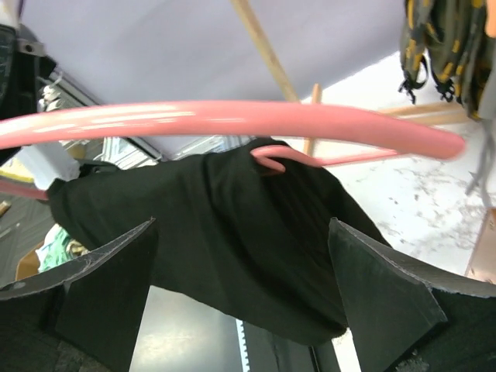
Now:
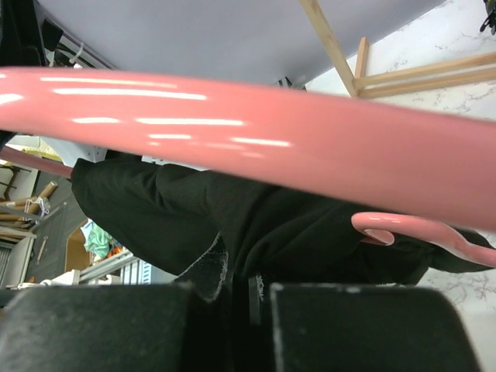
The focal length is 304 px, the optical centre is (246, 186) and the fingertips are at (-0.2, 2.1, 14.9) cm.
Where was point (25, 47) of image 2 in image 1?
[21, 94]
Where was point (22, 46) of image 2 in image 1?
[19, 93]
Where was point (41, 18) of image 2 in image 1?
[37, 64]
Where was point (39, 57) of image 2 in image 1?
[31, 102]
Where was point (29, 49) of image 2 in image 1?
[25, 96]
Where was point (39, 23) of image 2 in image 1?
[36, 69]
